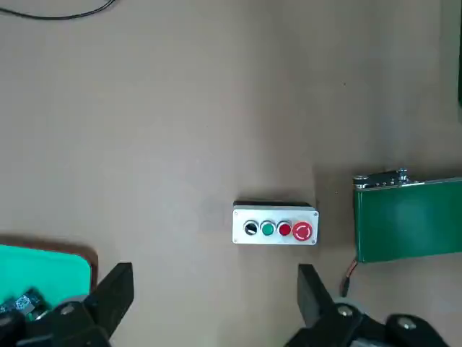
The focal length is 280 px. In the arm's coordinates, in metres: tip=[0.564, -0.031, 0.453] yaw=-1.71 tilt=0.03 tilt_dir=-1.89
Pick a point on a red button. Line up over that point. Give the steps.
Red button: at (302, 229)
Where the gripper would land: (226, 173)
Offset right in the image ≈ 0.147 m
Offset up in the image ≈ -0.100 m
Image right, in the arm's axes = (cos(yaw), sin(yaw)) = (cos(-1.71), sin(-1.71)) = (-0.139, -0.990)
Image up, in the arm's axes = (-sin(yaw), cos(yaw)) = (0.990, -0.139)
Move = offset right · image right + offset up · image up = 0.147 · (-0.139, -0.990) + (-0.100) · (0.990, -0.139) = (-0.119, -0.132) m
Target = tip + move = (0.564, -0.031) + (-0.119, -0.132) = (0.445, -0.163) m
Distance to move = √((-0.119)² + (-0.132)²) = 0.178 m
Lined up before the move (within 0.02 m)? 0.178 ≥ 0.02, so no
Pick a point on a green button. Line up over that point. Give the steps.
Green button: at (268, 229)
Where the gripper would land: (226, 173)
Offset right in the image ≈ 0.084 m
Offset up in the image ≈ -0.102 m
Image right, in the arm's axes = (cos(yaw), sin(yaw)) = (cos(-1.71), sin(-1.71)) = (-0.139, -0.990)
Image up, in the arm's axes = (-sin(yaw), cos(yaw)) = (0.990, -0.139)
Move = offset right · image right + offset up · image up = 0.084 · (-0.139, -0.990) + (-0.102) · (0.990, -0.139) = (-0.113, -0.069) m
Target = tip + move = (0.564, -0.031) + (-0.113, -0.069) = (0.451, -0.100) m
Distance to move = √((-0.113)² + (-0.069)²) = 0.132 m
Lined up before the move (within 0.02 m)? 0.132 ≥ 0.02, so no
